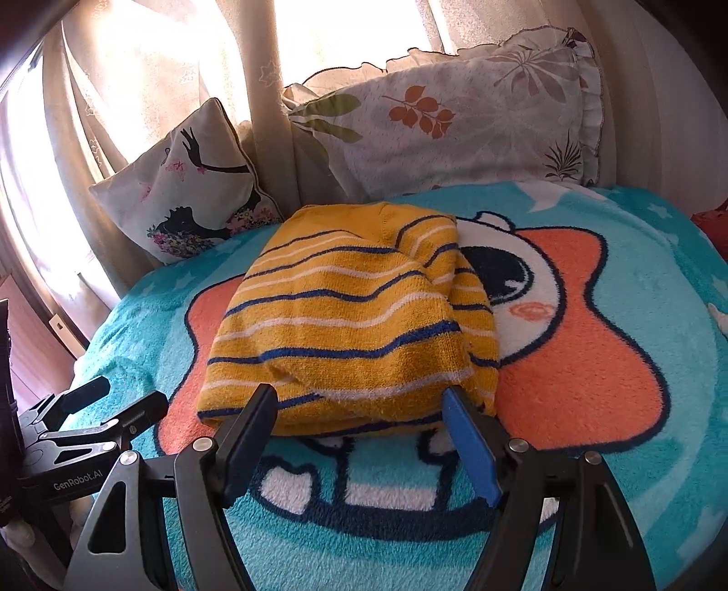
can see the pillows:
Y
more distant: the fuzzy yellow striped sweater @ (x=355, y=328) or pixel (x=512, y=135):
pixel (x=512, y=135)
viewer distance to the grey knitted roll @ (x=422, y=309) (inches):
no grey knitted roll in view
